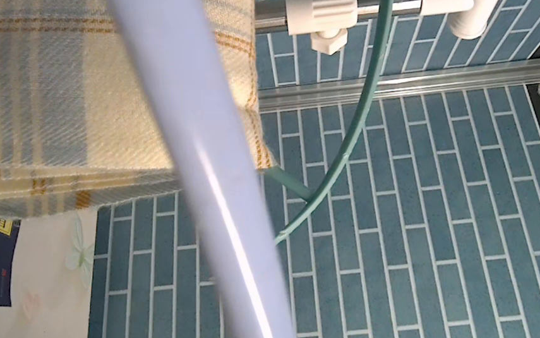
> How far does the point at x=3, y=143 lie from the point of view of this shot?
That's 21.9 cm.
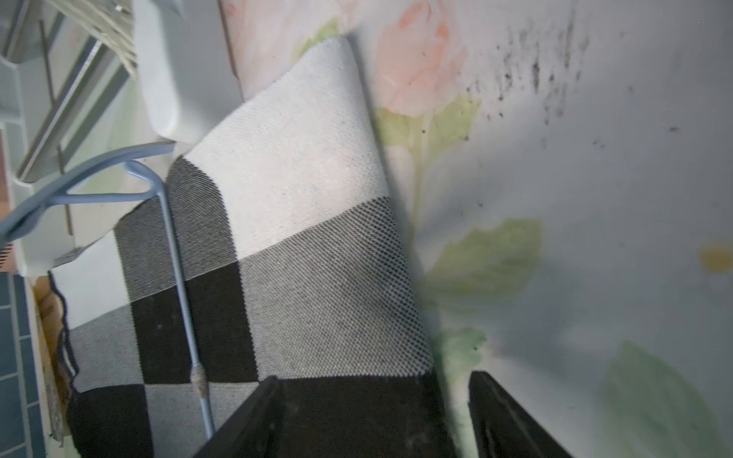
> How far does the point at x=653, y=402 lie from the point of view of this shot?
That's 8.6 cm.
